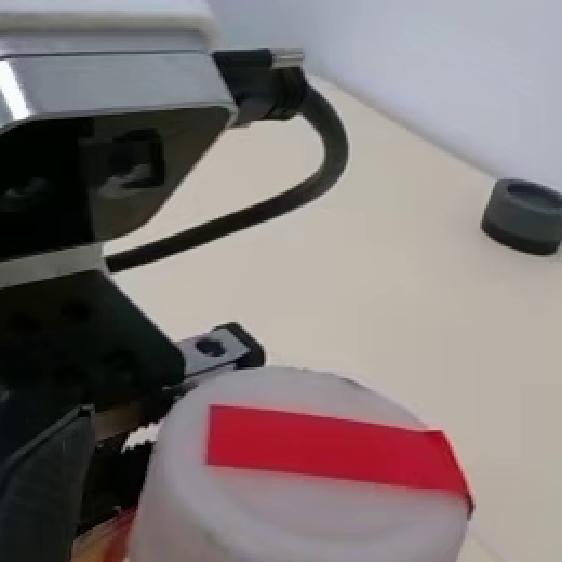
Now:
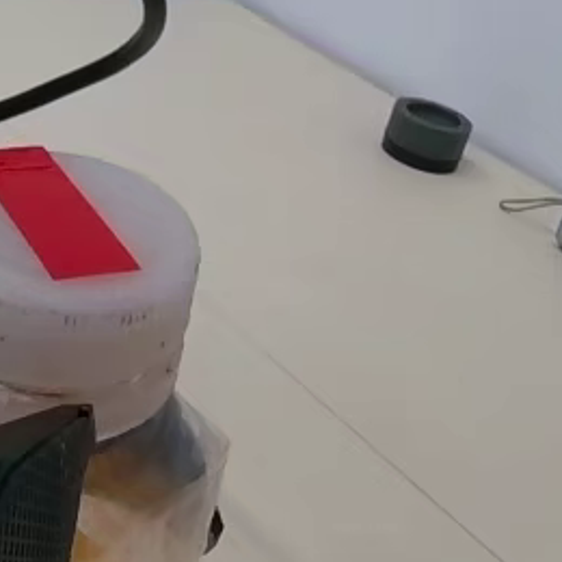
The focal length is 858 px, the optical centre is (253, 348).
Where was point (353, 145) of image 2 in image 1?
[452, 229]
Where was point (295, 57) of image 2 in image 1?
[388, 136]
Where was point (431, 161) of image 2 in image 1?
[532, 242]
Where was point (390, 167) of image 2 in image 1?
[490, 250]
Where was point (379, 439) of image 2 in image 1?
[501, 550]
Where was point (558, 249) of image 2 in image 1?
out of view
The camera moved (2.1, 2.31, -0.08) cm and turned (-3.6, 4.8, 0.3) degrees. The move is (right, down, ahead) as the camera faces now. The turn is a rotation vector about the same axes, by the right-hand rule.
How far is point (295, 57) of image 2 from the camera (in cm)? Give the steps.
Match in image 1: (388, 136)
Lens distortion: small
Without the rotation = (388, 136) rotated by (3.6, -4.8, -0.3) degrees = (316, 80)
Parallax in y = 80 - 57 = 23 px
Pixels from centre = 80 - 348 = -268 px
Depth = (focal length × move down - pixels from centre × move ahead) / parallax = (858 × 2.31 - (-268) × (-0.08)) / 23 = (1981.98 - 21.44) / 23 = 1960.54 / 23 = 85.2 cm
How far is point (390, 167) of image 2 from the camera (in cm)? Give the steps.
Match in image 1: (490, 250)
Lens distortion: small
Without the rotation = (490, 250) rotated by (3.6, -4.8, -0.3) degrees = (415, 196)
Parallax in y = 196 - 167 = 29 px
Pixels from centre = 196 - 348 = -152 px
Depth = (focal length × move down - pixels from centre × move ahead) / parallax = (858 × 2.31 - (-152) × (-0.08)) / 29 = (1981.98 - 12.16) / 29 = 1969.82 / 29 = 67.9 cm
